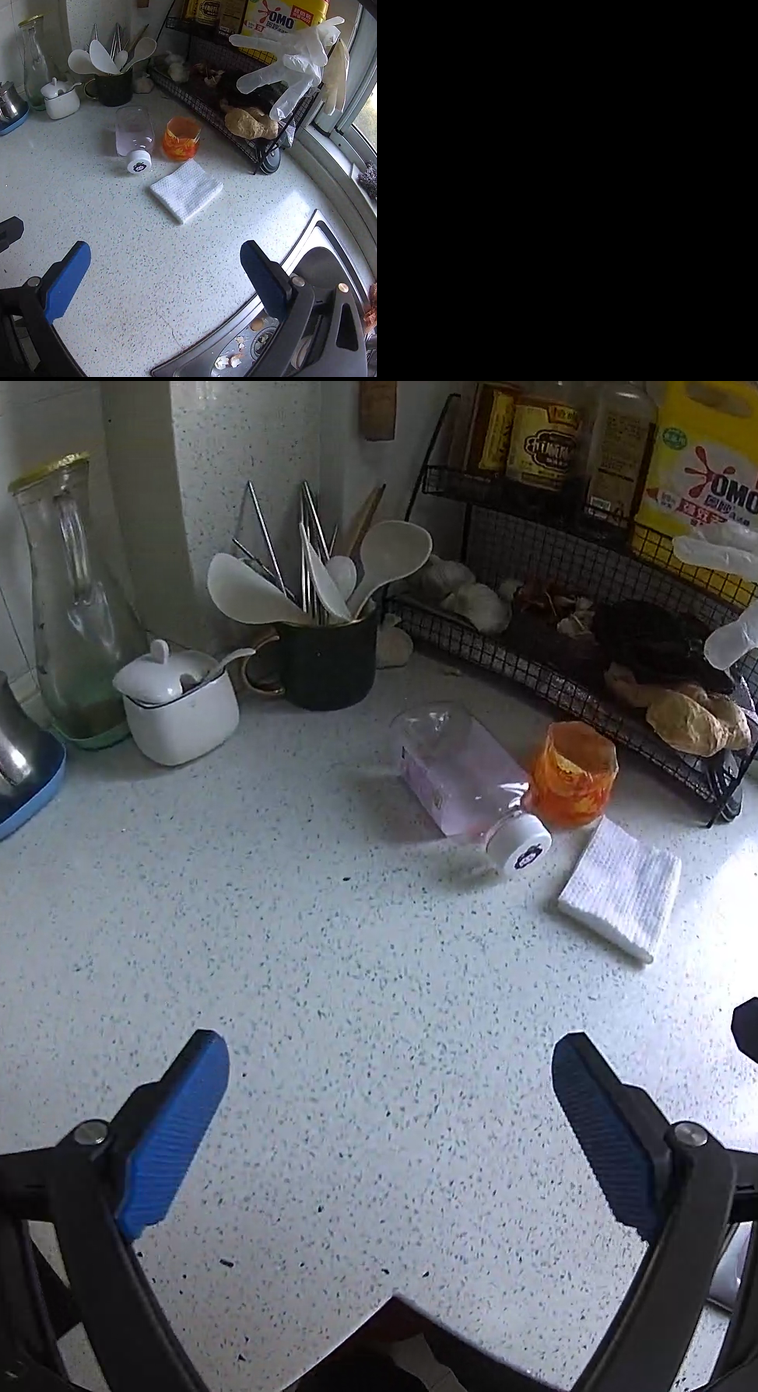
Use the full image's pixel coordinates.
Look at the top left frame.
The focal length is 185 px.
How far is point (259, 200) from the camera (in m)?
0.292
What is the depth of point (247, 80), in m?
0.191
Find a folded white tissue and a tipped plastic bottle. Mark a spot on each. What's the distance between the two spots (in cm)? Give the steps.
Folded white tissue: at (185, 192), depth ≈ 28.1 cm
Tipped plastic bottle: at (135, 137), depth ≈ 30.6 cm
Gap across the image ≈ 12.5 cm
Depth gap = 30.6 − 28.1 = 2.5 cm
Total distance = √(gap across the image² + depth gap²) = √(12.5² + 2.5²) = 12.7 cm
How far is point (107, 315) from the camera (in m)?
0.185
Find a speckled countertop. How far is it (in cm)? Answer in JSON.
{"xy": [135, 270], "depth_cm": 22.1}
